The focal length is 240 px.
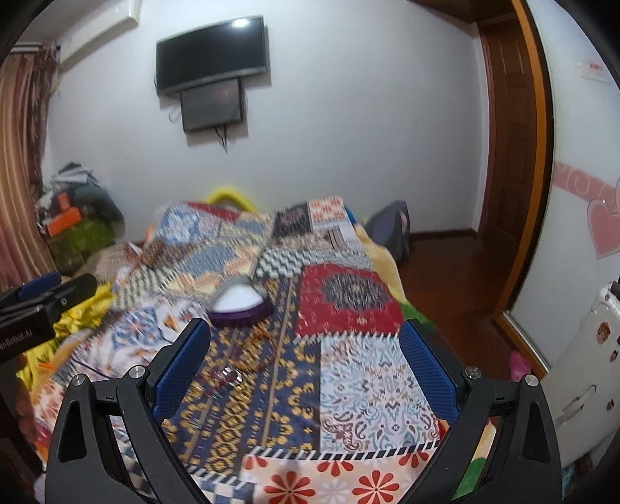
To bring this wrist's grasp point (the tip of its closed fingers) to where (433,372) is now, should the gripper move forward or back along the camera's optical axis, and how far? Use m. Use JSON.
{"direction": "back", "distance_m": 0.053}

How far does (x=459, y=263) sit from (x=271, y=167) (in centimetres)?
150.1

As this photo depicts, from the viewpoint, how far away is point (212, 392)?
9.18 inches

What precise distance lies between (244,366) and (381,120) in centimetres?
162.7

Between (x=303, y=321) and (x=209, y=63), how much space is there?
1.551 meters

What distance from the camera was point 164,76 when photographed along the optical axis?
3.309 ft

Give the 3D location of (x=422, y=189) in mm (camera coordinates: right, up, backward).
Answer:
(914, 511, -1616)

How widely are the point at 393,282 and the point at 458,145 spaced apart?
64.01 inches

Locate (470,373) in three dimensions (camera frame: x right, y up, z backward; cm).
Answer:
(6.2, -4.3, -6.5)

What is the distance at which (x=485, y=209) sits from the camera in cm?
158.2

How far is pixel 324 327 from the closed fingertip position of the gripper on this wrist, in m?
0.197

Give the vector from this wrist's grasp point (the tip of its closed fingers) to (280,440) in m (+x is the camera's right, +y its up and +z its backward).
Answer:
(-0.021, -0.137, -0.047)

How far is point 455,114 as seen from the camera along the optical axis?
4.336 feet

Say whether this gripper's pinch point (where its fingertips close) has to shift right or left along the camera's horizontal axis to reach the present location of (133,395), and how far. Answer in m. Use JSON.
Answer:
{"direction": "left", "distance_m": 0.056}

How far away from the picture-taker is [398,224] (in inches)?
55.79

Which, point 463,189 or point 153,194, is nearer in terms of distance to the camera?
point 153,194

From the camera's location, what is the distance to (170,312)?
1.183 feet

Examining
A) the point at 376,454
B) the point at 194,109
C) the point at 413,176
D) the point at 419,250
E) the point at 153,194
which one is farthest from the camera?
the point at 419,250

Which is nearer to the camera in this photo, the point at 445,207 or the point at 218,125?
the point at 218,125

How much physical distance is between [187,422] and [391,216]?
1499mm

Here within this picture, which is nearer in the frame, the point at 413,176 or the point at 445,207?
the point at 413,176

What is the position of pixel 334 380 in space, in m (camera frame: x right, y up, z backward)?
(0.035, -0.134, -0.234)

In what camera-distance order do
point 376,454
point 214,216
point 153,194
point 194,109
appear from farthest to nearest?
point 153,194
point 194,109
point 214,216
point 376,454

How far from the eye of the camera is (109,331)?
10.53 inches

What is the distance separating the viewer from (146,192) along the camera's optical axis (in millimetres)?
1429

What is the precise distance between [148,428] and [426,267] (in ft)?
5.611

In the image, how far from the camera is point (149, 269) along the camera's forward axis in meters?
0.588
